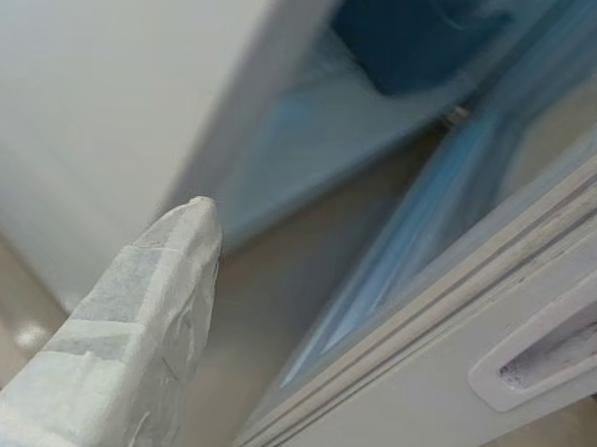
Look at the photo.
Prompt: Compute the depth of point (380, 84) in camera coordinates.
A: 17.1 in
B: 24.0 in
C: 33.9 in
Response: A: 17.1 in

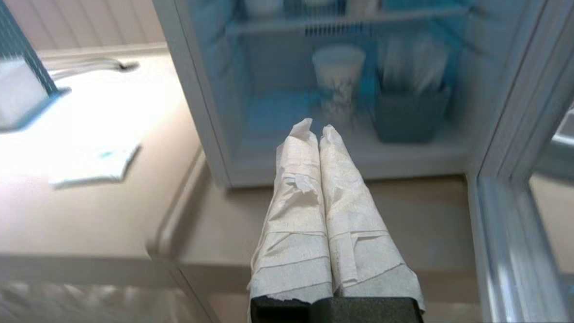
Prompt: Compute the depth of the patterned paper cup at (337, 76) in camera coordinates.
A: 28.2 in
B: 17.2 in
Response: B: 17.2 in

